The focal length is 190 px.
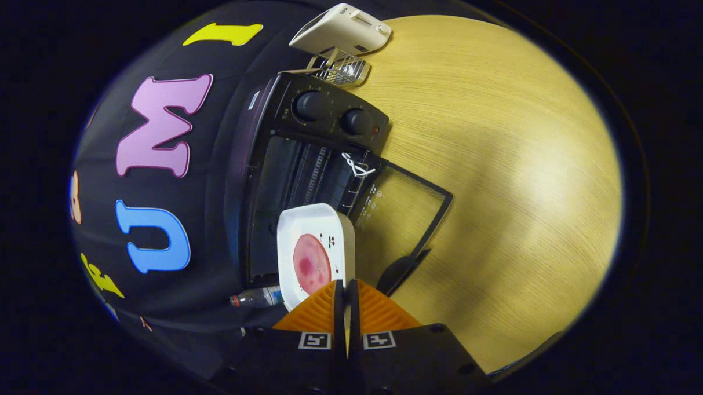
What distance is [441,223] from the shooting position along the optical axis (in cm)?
21.8

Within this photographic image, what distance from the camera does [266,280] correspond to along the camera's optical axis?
0.833 ft

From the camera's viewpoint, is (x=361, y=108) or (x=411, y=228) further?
(x=411, y=228)

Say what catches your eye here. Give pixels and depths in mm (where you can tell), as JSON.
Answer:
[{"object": "black toaster oven", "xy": [298, 164]}, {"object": "wooden table", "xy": [506, 164], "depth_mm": 157}]

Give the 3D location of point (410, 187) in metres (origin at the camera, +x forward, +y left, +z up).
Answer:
(0.252, -0.081, 0.017)

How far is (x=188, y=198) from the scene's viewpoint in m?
0.427

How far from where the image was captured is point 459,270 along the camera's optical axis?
0.194 meters

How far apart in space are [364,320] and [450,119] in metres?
0.262

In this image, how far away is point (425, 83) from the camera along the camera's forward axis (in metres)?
0.225

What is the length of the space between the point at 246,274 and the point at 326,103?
0.891 ft

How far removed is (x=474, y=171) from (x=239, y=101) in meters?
0.591

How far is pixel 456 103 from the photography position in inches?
7.69

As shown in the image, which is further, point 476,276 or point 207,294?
point 207,294

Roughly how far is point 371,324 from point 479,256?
173mm

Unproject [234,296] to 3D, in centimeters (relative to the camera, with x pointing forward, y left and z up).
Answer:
(30.8, 26.3, -24.9)

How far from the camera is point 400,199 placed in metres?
0.264

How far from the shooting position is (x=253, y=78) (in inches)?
15.56

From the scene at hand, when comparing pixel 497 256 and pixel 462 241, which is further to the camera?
pixel 462 241
